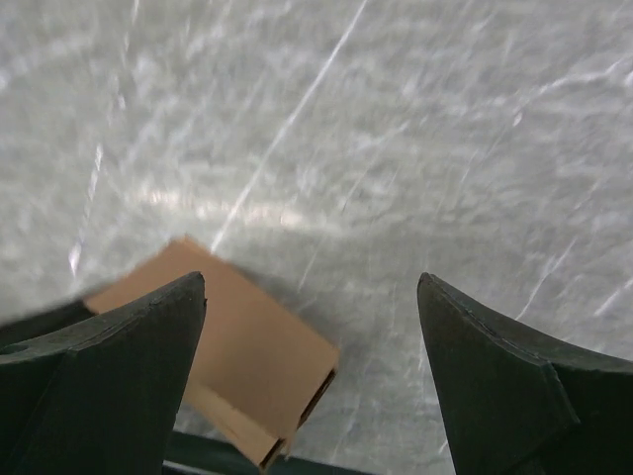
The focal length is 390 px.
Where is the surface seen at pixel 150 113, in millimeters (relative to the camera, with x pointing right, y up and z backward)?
(-149, 105, -332)

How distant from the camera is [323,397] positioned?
0.944ft

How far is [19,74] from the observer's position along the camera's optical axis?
0.350 m

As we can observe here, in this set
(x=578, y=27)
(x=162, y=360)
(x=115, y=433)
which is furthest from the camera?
(x=578, y=27)

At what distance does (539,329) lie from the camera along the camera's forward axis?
0.279 meters

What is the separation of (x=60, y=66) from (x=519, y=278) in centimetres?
42.8

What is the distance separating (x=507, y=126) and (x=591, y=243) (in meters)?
0.107

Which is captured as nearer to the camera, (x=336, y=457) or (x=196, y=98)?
(x=336, y=457)

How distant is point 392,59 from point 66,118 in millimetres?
286

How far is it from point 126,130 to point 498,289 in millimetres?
330

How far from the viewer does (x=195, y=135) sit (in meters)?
0.325

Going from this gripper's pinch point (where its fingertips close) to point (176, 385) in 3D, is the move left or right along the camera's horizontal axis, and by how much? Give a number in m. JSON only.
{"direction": "left", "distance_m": 0.041}

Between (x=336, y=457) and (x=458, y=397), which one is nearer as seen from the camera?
(x=458, y=397)

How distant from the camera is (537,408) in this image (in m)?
0.065

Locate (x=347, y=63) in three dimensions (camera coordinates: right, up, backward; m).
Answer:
(0.020, 0.142, -0.320)

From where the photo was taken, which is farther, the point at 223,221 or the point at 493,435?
the point at 223,221

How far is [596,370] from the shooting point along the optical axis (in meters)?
0.060

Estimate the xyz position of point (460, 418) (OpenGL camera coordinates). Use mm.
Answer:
(36, -48, -102)

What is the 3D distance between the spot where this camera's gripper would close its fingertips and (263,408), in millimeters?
81

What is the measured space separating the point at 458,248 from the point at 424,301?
0.167 meters

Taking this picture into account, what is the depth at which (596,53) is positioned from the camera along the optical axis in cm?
30.1

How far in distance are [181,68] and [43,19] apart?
5.81 inches

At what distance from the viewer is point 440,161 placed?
302 millimetres

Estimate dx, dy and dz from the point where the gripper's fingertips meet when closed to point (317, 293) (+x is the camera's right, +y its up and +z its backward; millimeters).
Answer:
(1, -26, -149)

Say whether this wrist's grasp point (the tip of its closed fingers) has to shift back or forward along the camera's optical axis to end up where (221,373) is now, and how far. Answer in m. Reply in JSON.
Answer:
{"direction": "forward", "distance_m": 0.043}

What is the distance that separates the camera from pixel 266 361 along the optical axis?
19.8 cm

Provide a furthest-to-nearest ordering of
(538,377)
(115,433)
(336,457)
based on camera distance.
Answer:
(336,457)
(115,433)
(538,377)
